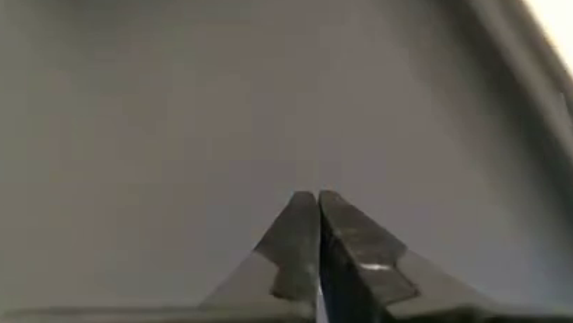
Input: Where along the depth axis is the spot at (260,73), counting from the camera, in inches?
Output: approx. 7.2 in
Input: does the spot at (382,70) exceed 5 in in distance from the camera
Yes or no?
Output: yes
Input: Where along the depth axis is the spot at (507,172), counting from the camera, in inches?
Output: approx. 7.3 in
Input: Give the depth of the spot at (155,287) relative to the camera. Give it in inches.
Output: approx. 6.9 in
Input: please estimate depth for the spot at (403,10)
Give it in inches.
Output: approx. 7.3 in
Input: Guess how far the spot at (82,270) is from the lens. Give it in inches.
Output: approx. 6.9 in
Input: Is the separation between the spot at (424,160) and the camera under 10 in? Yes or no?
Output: yes
